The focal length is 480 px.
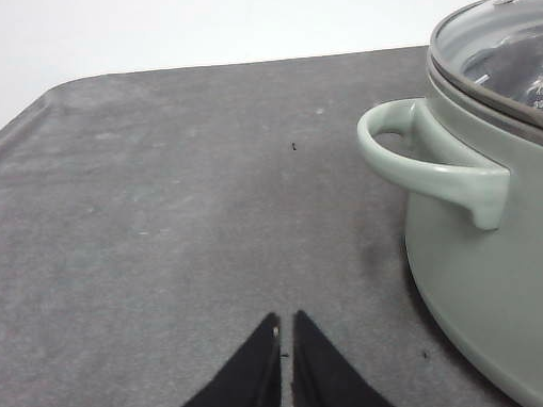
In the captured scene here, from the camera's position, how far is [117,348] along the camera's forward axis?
284 mm

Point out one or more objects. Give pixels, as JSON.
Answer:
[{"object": "side handle", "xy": [425, 162]}]

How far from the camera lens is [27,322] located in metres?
0.311

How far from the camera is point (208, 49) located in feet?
2.337

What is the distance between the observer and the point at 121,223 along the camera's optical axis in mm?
396

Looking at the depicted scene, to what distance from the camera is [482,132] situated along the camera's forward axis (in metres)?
0.169

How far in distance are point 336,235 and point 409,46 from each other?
464mm

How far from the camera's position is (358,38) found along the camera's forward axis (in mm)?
700

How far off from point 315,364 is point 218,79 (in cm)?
63.2

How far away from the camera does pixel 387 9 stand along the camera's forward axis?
0.676 metres

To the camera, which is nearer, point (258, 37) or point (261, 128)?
point (261, 128)

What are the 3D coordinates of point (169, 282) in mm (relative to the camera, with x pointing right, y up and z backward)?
(-68, -53, -327)

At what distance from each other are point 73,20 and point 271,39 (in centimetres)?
27.7

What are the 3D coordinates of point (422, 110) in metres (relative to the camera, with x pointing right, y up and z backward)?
(0.067, 0.041, -0.212)

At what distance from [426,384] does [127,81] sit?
2.055 ft

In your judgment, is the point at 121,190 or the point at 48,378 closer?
the point at 48,378

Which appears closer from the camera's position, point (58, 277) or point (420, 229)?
point (420, 229)

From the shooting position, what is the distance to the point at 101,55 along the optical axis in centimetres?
72.2
